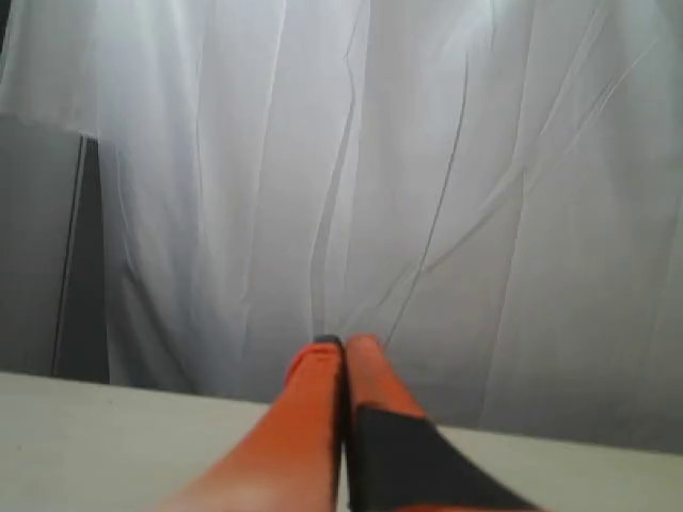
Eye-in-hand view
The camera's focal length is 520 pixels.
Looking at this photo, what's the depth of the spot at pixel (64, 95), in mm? 818
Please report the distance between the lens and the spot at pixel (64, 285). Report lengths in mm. 966
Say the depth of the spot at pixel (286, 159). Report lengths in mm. 801
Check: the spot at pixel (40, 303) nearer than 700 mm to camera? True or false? False.
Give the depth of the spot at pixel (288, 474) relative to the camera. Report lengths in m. 0.066
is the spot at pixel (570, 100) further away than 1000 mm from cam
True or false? False.
